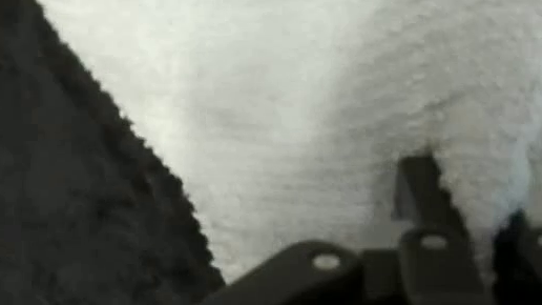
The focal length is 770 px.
[request] Compute the depth of the point at (349, 41) in camera coordinates.
a) 3 inches b) 6 inches c) 12 inches d) 2 inches
[reply] b) 6 inches
[request] Out of the point at (300, 124) and the point at (328, 255), which is closer in?
a) the point at (328, 255) b) the point at (300, 124)
[reply] a) the point at (328, 255)
[request] how far away is the point at (347, 204) from the camera in this shot
a) 7 inches b) 12 inches
[reply] a) 7 inches
[request] 10 inches: is the point at (336, 18) farther than that from the camera?
a) No b) Yes
[reply] a) No
[request] Tell me how far into the scene the point at (297, 298) sits, measured from the camera.
a) 4 inches b) 11 inches c) 3 inches d) 7 inches
[reply] a) 4 inches
[request] distance from camera to the point at (75, 157)?
a) 9 inches b) 20 inches c) 13 inches
[reply] a) 9 inches
